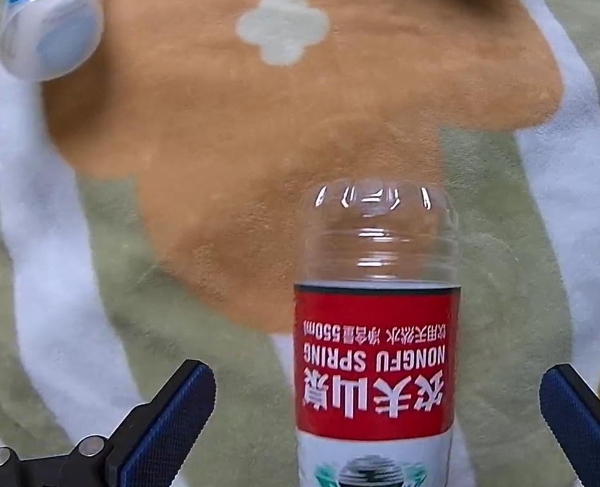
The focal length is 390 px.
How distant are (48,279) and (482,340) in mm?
191

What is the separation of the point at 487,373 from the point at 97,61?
0.786ft

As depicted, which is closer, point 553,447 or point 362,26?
point 553,447

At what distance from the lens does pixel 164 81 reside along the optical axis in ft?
0.543

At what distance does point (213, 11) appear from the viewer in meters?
0.171

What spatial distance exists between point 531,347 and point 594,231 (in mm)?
60

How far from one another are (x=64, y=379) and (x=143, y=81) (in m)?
0.141

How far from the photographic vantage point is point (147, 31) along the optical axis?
0.173 meters

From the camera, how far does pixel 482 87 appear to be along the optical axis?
15.1cm

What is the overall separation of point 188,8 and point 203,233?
12.5 cm

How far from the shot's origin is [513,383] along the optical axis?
0.411 feet

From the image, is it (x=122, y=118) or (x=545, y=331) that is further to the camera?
(x=122, y=118)

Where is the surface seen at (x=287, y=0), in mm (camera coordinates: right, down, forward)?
(-12, -123, 170)

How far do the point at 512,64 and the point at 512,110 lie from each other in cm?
3.0

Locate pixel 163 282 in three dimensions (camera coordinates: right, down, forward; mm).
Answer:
(-55, 15, 148)

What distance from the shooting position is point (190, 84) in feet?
0.537

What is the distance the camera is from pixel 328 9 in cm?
16.7

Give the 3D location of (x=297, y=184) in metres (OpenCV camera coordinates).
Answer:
(-0.001, -0.023, 0.148)

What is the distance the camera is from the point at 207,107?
0.525ft

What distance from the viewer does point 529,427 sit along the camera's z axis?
0.122 meters
